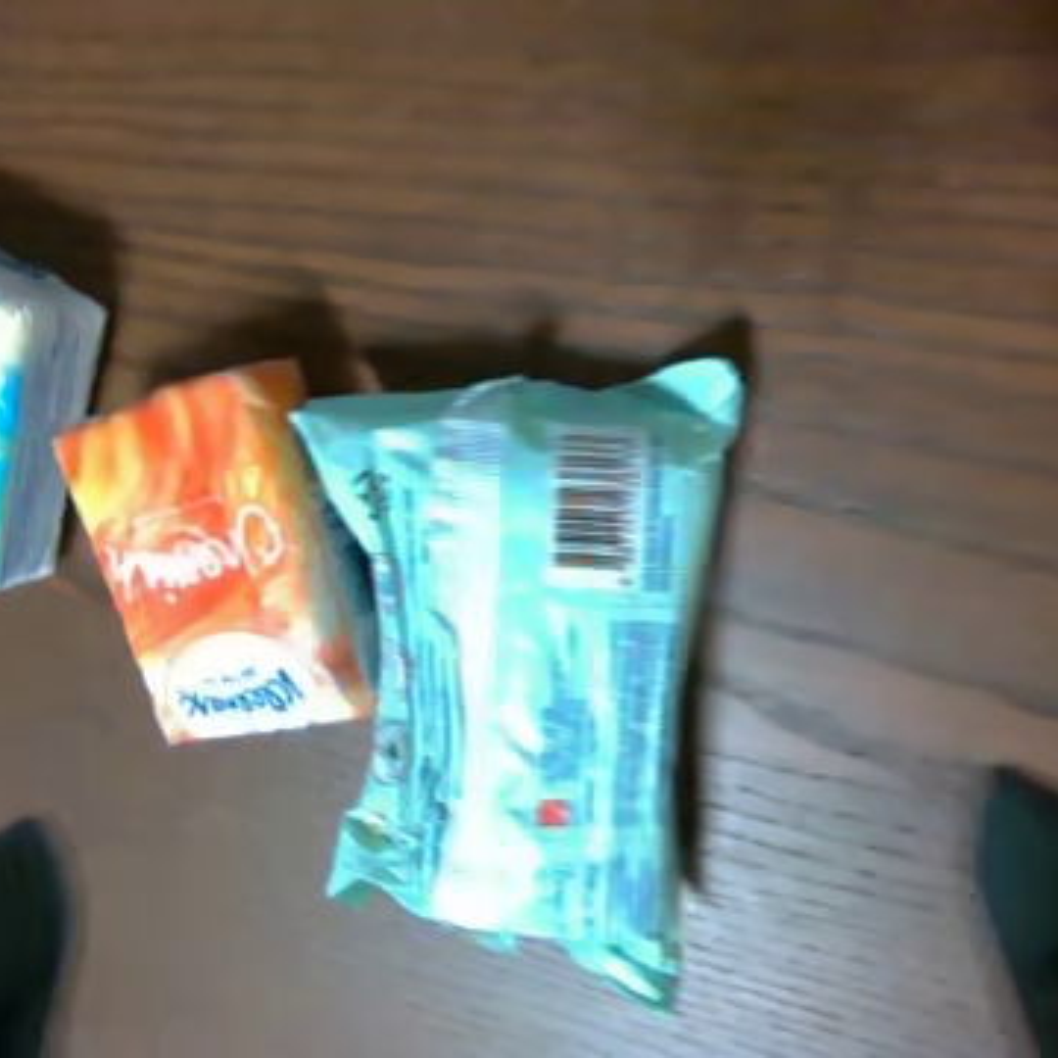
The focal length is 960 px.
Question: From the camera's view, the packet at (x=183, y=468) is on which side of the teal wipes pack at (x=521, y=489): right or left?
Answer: Left.

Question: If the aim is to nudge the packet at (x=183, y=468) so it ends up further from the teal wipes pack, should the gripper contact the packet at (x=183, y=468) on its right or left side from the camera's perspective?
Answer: Right.

